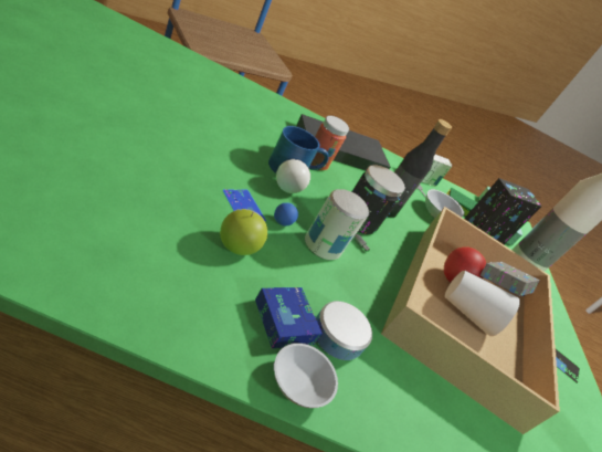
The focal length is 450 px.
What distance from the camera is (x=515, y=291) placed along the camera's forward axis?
2.669ft

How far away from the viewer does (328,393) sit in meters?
0.579

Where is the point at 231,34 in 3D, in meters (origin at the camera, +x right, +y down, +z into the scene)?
(-0.290, -0.800, 1.887)

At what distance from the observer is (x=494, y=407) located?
2.282ft

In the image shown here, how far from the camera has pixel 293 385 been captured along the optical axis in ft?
1.911

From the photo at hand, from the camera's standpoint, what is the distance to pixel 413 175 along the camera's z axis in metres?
0.935

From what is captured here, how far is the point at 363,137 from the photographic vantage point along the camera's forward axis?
3.901 feet

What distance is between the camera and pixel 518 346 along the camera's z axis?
0.852 metres

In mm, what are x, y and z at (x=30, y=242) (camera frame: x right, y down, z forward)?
(-347, 21, 577)

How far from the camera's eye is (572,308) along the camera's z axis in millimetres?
2379

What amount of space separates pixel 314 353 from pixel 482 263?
425 millimetres

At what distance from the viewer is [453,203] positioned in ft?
3.702

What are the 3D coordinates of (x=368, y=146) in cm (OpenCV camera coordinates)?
(17.3, -20.4, 115.9)

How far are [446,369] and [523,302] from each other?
377mm

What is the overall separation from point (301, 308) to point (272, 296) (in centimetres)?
4.5

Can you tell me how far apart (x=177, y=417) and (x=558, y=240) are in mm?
990
